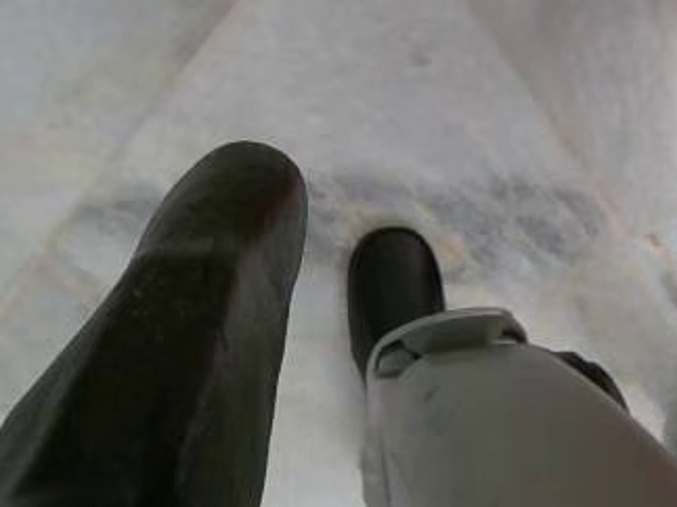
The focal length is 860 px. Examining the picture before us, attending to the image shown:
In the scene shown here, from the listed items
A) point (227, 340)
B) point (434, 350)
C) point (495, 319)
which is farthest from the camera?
point (495, 319)

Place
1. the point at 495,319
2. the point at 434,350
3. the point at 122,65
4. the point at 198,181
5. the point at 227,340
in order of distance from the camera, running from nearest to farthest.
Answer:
the point at 227,340, the point at 198,181, the point at 434,350, the point at 495,319, the point at 122,65

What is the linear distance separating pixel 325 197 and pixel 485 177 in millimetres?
122

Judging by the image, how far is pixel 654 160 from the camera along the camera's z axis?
65.6 cm

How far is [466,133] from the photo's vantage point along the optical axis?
2.121 feet

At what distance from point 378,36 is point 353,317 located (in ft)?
0.691

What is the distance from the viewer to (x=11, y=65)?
24.84 inches

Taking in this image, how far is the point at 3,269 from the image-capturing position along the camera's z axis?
64.8 centimetres

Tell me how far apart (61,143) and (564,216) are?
1.241 ft

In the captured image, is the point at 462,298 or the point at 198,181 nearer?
the point at 198,181

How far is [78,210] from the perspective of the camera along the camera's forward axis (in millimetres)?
645

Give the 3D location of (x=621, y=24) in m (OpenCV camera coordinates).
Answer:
(0.221, -0.179, 0.643)

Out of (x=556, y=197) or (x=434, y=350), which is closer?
(x=434, y=350)

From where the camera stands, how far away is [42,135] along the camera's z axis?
638 millimetres

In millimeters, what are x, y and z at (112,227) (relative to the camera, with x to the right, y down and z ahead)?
(-163, -20, 647)

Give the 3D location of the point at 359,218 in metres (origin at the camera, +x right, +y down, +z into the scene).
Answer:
(0.016, -0.026, 0.651)

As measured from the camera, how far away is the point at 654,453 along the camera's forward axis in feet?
0.683

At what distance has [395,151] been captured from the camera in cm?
64.6

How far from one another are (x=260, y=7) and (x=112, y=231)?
0.644ft

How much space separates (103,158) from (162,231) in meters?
0.582

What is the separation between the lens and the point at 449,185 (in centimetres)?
65.0

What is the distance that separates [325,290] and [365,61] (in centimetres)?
17.4

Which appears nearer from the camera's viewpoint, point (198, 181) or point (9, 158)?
point (198, 181)
